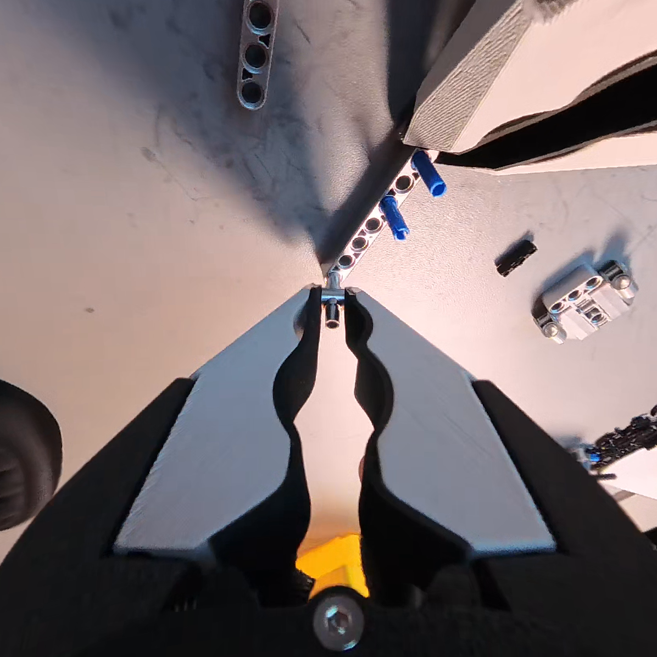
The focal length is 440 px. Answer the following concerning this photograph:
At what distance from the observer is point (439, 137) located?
0.110 meters

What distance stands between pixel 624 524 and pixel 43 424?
0.692ft

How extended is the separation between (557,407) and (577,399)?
12mm

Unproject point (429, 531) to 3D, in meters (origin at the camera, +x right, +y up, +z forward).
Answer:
(0.015, -0.030, 0.065)

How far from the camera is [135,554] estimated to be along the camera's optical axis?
0.063 metres

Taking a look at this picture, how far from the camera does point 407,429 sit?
8.3cm

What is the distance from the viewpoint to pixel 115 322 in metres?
0.167

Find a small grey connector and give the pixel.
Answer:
(332, 304)

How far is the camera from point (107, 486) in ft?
0.238

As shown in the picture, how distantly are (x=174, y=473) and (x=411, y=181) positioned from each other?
4.08 inches

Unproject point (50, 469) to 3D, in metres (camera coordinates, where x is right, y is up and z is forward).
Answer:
(-0.131, -0.067, 0.210)

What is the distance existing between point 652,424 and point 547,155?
278 mm

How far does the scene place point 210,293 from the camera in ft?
0.537

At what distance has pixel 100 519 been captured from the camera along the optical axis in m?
0.067

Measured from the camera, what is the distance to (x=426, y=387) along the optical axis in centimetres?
9.3
